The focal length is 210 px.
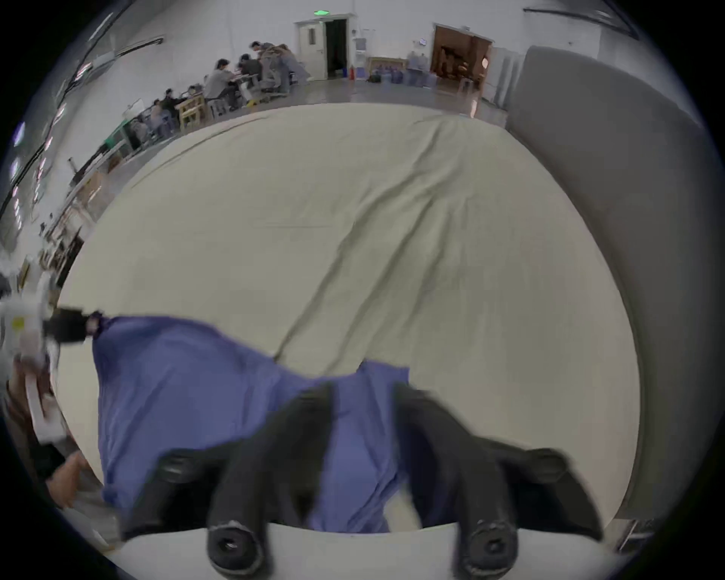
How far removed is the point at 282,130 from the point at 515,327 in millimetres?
791

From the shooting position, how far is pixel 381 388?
19.5 cm

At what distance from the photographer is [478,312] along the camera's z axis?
0.239 metres

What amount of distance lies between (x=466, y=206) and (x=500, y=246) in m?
0.097

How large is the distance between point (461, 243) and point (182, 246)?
0.483 metres

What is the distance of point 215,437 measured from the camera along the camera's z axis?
0.562 feet

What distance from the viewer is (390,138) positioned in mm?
479

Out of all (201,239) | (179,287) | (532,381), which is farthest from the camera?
(201,239)

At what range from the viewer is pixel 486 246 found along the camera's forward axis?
0.960 ft

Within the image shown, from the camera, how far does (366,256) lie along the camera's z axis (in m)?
0.279

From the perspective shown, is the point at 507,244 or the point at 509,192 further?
the point at 509,192

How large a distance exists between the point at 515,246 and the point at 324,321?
0.321 metres

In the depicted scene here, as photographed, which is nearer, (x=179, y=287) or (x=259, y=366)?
(x=259, y=366)

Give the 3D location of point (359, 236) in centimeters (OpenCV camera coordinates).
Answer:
(-0.4, -7.6, 29.7)

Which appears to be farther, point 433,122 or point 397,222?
point 433,122

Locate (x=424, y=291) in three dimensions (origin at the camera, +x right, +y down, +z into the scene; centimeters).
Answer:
(7.6, 0.2, 25.4)

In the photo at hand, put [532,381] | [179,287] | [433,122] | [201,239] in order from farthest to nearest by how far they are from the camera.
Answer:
[433,122] → [201,239] → [179,287] → [532,381]

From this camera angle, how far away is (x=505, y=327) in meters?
0.228

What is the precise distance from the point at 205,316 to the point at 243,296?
2.48 inches

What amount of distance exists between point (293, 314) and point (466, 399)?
0.214m

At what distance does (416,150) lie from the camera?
44.3cm

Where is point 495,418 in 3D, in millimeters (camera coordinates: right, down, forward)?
(145, 139, 177)

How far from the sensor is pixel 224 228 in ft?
1.035
